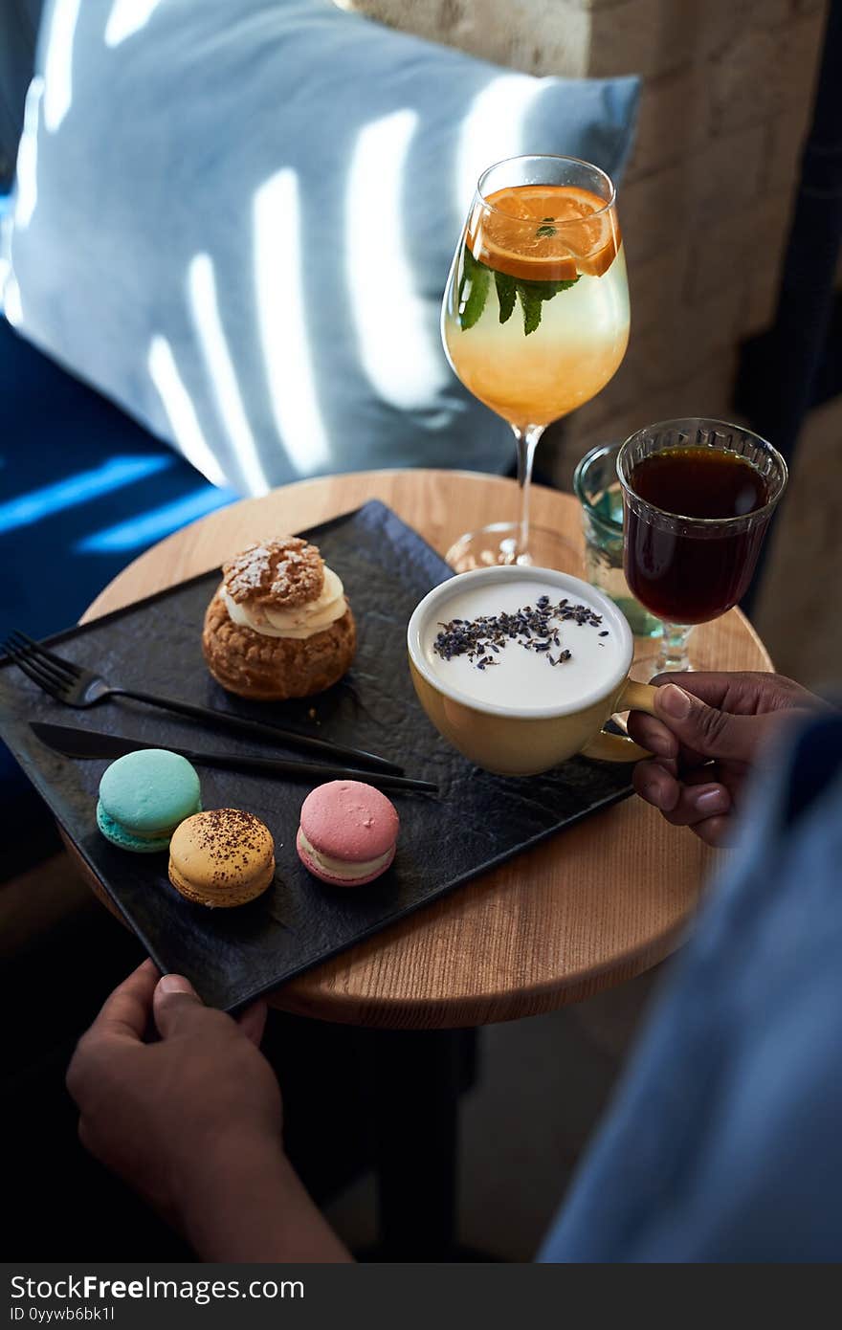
I want to know how far the yellow cappuccino cup near (524, 668) is from the camera. No need to be exact.
80 centimeters
Is the stemmed wine glass near (534, 320) more than 40 centimeters from where the picture was taken? Reply YES or NO.
YES
How far do you reckon the yellow cappuccino cup near (524, 668) is from the surface at (144, 879)? No need to be exact.
19 centimeters
Assess if the black-handled knife is at a larger distance from the camera than the surface at (33, 588). Reply YES or NO.
NO
Does the glass tumbler of dark tea fall at a range of less than 100 centimeters from the camera? Reply YES or NO.
YES
For the green glass cup near (609, 535) and the surface at (545, 35), whose distance to the camera is larger?
the surface at (545, 35)
